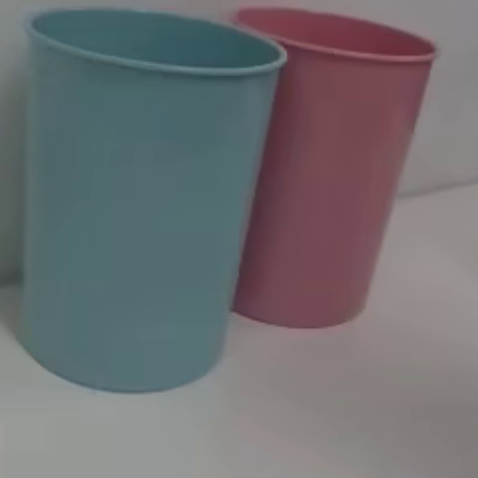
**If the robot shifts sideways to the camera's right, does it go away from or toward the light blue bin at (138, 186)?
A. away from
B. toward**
A

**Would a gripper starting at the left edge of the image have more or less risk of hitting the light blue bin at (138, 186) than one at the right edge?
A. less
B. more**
B

